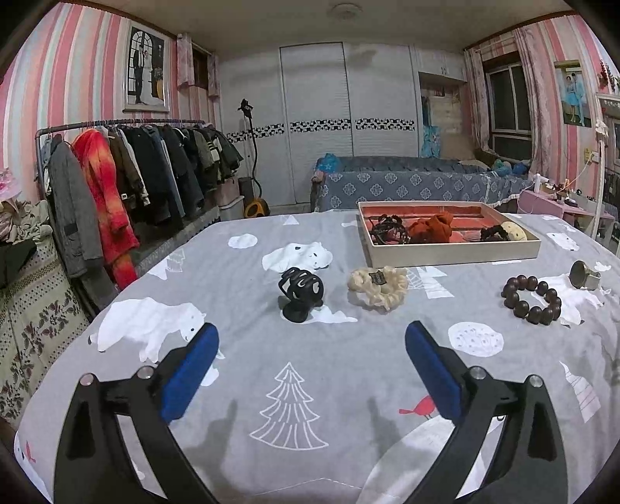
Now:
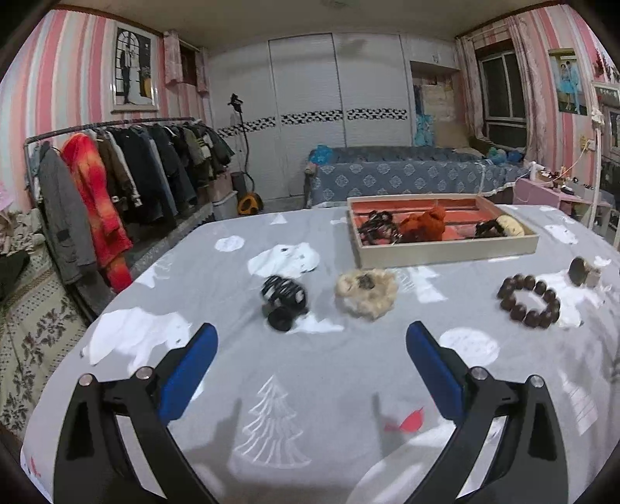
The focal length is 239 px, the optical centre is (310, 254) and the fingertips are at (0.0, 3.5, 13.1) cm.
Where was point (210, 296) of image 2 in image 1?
[223, 289]
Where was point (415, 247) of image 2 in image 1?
[424, 248]
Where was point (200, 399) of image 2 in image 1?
[207, 393]
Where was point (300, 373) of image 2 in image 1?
[316, 361]
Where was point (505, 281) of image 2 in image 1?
[509, 281]
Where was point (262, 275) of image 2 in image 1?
[277, 270]
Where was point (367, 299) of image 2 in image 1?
[379, 293]
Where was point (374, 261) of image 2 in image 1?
[385, 259]
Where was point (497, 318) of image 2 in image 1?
[501, 315]
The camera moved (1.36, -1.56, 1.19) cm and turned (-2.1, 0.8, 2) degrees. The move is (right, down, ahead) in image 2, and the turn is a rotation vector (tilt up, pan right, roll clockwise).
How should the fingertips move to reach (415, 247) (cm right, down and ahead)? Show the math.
Match in image 1: (424, 248)
Lens distortion: small
With the camera's turn undone = (424, 248) rotated by (2.1, -0.8, -2) degrees = (420, 235)
Parallax in y = 235 - 247 = -12 px
Pixels from centre = 235 - 254 = -19 px
Depth = (focal length * move down - pixels from centre * move ahead) / parallax = (239 * (-1.56) - (-19) * 1.19) / (-12) = (-372.84 - (-22.61)) / (-12) = -350.23 / (-12) = 29.2 cm
Right of the camera: about 13.9 cm
Down from the camera: about -0.9 cm
From the fingertips = (right, down, depth) - fingertips = (13.9, -0.9, 29.2) - (0.0, 3.5, 13.1) = (13.9, -4.4, 16.1) cm
Is that point where the fingertips would close? no
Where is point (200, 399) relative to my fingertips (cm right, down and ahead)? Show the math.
Match in image 1: (207, 393)
Lens distortion: too large to triangulate
Estimated depth: about 16.2 cm
Right of the camera: about -9.4 cm
Down from the camera: about 12.5 cm
From the fingertips = (right, down, depth) - fingertips = (-9.4, 12.5, 16.2) - (0.0, 3.5, 13.1) = (-9.4, 9.0, 3.1) cm
Is that point where the fingertips would close? no
